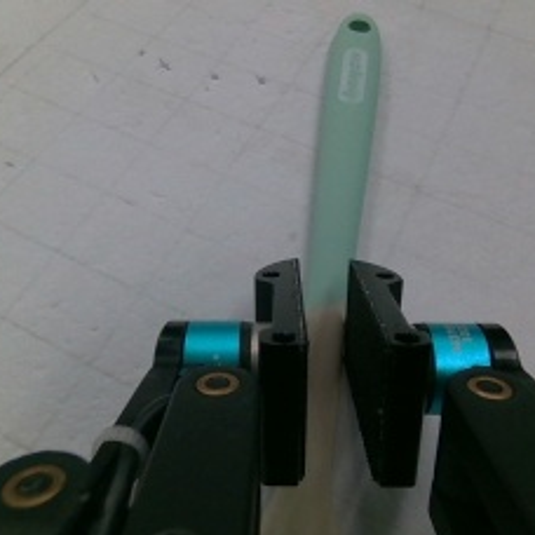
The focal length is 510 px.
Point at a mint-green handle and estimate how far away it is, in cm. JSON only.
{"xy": [348, 85], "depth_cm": 14.9}
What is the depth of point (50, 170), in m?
0.133
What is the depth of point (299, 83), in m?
0.155
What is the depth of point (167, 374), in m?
0.076
